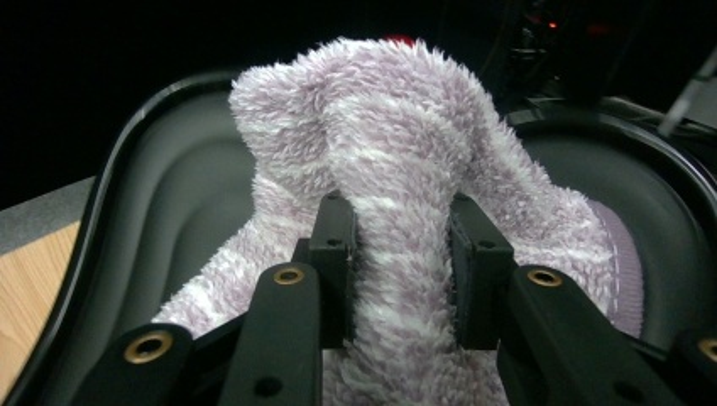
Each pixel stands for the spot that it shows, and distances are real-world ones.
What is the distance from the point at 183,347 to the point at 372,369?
0.039 meters

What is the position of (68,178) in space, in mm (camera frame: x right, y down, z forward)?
(-899, -75, 1133)

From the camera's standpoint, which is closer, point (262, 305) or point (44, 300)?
point (262, 305)

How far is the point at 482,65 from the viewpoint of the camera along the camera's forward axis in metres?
1.288

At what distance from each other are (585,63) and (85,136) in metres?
1.799

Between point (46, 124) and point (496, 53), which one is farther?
point (496, 53)

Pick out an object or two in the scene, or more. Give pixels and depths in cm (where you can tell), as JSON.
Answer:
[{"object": "tray", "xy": [153, 195]}, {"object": "cloth", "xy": [398, 210], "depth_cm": 8.8}]

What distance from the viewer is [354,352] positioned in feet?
0.263

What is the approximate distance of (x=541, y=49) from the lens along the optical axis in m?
1.560

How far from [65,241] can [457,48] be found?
1265 millimetres

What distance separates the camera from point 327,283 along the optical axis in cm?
7.7

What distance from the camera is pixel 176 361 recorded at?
5.4cm

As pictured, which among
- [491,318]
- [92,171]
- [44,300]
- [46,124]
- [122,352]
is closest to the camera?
[122,352]

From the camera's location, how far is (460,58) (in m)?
1.314

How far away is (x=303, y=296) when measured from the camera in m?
0.065

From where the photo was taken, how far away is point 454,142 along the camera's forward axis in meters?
0.093

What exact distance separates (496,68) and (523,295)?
55.83 inches

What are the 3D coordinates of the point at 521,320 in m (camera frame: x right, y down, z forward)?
(0.029, 0.021, 0.065)
